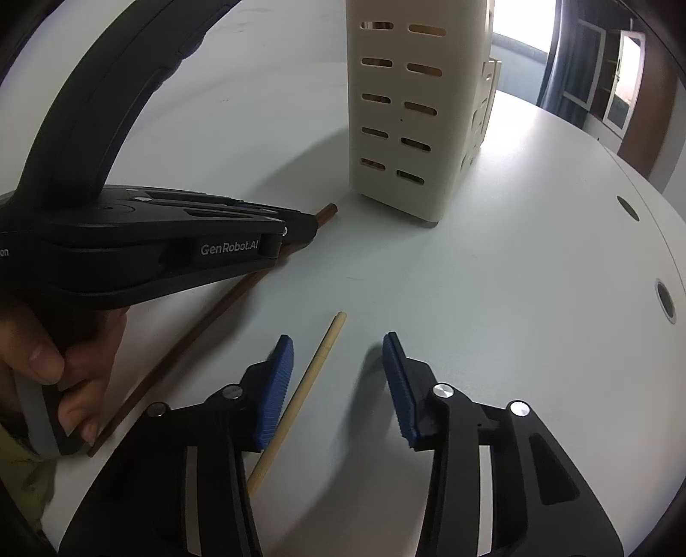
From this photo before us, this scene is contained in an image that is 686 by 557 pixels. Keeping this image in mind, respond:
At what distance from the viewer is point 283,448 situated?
0.360 feet

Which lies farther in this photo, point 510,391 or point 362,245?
point 362,245

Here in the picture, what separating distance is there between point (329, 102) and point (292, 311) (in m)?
0.378

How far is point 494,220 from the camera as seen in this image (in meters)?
0.197

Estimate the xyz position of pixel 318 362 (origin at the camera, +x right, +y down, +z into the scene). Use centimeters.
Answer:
(-1.4, 4.4, 13.3)

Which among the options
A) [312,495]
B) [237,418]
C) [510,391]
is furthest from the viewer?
[510,391]

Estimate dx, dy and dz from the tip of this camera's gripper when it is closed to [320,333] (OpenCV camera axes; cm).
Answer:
(-1.4, -0.6, 1.5)

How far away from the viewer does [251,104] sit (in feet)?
1.307

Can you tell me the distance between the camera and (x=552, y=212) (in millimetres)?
207

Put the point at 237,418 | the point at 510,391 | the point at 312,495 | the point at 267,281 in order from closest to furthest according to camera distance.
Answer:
the point at 237,418
the point at 312,495
the point at 510,391
the point at 267,281

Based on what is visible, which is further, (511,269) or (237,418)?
(511,269)

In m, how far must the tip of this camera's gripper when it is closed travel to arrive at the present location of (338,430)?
0.042

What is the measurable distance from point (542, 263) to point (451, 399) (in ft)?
0.565

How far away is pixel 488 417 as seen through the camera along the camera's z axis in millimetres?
67

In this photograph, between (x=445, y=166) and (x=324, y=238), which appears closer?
(x=445, y=166)

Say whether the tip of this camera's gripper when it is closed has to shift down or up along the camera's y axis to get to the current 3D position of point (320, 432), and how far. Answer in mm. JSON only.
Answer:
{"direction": "down", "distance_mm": 40}

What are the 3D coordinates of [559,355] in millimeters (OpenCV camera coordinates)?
(150, 54, 131)

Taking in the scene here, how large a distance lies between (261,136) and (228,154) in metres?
0.053

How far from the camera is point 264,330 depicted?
14.6cm

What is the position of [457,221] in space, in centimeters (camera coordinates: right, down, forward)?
(9.2, -4.6, 19.5)

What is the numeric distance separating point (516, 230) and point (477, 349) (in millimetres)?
122

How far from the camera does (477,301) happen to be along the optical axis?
0.155m

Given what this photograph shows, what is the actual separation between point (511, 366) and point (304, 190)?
210 millimetres

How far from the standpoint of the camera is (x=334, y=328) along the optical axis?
0.472 ft

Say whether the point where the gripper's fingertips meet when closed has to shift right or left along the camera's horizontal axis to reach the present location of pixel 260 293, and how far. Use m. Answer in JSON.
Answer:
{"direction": "left", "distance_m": 0.054}

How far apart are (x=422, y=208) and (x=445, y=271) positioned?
47 millimetres

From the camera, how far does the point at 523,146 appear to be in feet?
0.935
